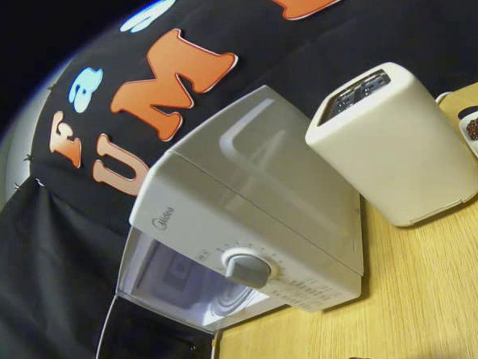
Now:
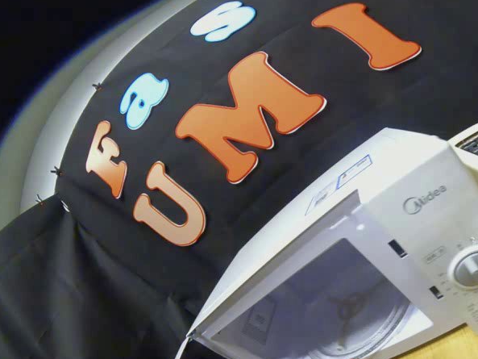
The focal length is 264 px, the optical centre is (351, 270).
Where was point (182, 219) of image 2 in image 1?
[132, 175]
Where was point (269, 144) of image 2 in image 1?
[189, 103]
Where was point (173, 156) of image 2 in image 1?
[113, 127]
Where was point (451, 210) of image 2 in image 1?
[188, 227]
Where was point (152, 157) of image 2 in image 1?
[98, 131]
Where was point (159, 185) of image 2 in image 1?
[107, 152]
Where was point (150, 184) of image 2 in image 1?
[100, 152]
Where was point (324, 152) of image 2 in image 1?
hidden
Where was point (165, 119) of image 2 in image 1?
[103, 100]
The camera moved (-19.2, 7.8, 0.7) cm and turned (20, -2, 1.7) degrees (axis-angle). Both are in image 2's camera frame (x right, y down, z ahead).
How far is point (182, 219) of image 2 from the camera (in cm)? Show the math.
Match in image 1: (132, 175)
Lens distortion: too large to triangulate
Depth by eye: about 72.8 cm
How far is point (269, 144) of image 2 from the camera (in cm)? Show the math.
Match in image 1: (189, 103)
Lens distortion: too large to triangulate
Depth by eye: about 57.2 cm
